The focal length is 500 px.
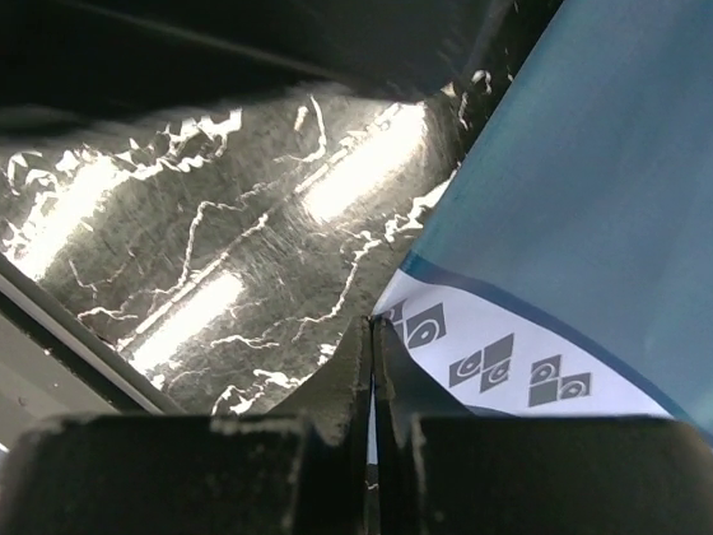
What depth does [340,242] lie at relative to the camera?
0.805 ft

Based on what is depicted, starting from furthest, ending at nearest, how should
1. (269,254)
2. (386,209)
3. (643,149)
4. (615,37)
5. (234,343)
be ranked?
(234,343) → (269,254) → (386,209) → (643,149) → (615,37)

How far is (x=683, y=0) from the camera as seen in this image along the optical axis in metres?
0.167

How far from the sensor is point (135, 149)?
24.7 cm

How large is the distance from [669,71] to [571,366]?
0.464 feet

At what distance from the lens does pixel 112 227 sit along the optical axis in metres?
0.274

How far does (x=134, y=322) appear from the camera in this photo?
11.99 inches

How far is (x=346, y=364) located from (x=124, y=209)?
0.680ft

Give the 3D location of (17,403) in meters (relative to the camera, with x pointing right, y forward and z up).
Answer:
(-0.243, 0.365, -0.097)

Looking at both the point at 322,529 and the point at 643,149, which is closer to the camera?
the point at 322,529

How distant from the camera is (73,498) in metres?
0.032

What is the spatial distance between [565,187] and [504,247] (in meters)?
0.037

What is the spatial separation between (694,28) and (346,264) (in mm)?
171

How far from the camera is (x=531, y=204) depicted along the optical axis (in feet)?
0.702

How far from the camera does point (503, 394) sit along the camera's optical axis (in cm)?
25.8

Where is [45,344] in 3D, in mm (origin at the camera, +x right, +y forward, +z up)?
(-205, 335, -51)

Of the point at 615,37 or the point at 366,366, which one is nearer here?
the point at 366,366
